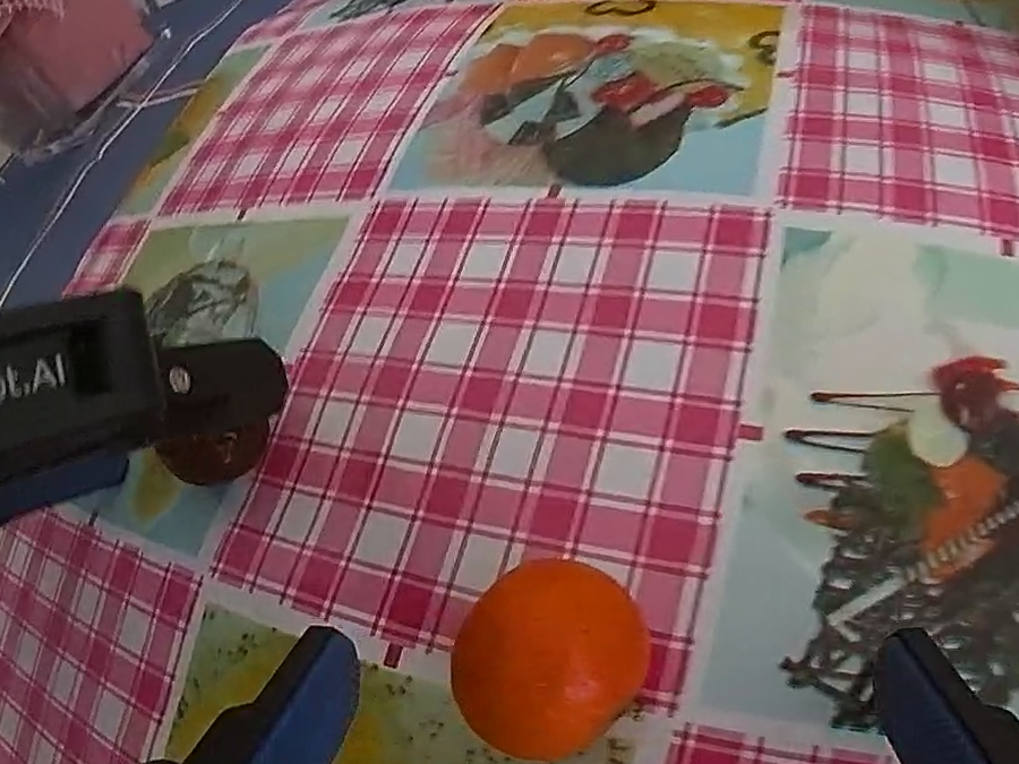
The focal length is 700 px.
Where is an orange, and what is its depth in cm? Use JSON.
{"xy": [549, 659], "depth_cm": 10.5}
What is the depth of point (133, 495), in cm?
17.4
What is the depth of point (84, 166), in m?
0.291
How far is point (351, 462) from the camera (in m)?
0.164
